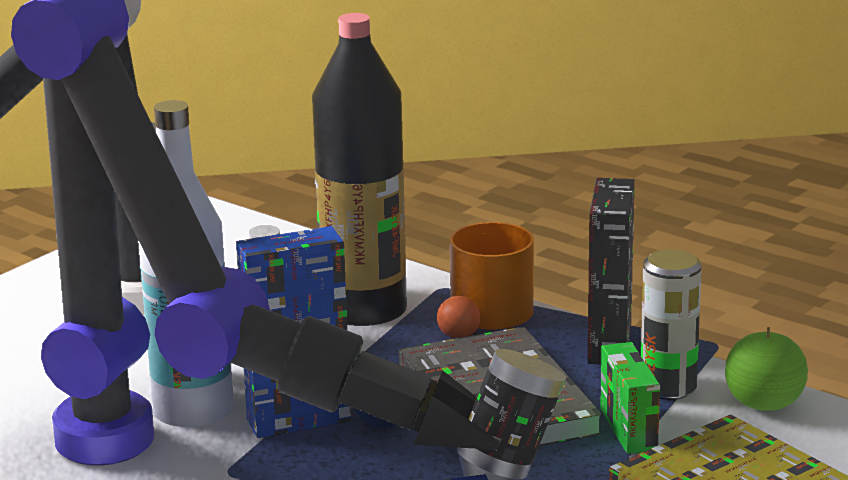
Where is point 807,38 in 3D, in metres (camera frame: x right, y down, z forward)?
(0.798, -0.419, 4.349)

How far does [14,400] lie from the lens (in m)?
1.979

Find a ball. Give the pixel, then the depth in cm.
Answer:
(458, 317), 204.9 cm

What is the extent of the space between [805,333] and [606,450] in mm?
1794

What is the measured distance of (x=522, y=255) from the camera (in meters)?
2.073

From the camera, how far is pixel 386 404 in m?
1.686

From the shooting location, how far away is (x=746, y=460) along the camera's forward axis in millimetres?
1822

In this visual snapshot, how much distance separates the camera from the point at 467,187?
13.825ft

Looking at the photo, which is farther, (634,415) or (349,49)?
(349,49)

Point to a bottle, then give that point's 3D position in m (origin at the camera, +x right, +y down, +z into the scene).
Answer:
(362, 172), at (-0.060, -0.066, 2.040)

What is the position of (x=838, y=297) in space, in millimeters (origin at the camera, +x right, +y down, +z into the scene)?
(738, 102, 3720)

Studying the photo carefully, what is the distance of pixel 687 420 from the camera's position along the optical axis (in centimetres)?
191.8

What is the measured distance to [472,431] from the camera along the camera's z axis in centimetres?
167.7

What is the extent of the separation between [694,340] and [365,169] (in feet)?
1.191

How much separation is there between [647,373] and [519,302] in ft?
0.856

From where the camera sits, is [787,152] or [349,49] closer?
[349,49]

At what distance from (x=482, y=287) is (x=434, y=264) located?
180.6 centimetres

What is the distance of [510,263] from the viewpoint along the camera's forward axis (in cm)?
206.7

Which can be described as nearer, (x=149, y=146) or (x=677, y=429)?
(x=149, y=146)
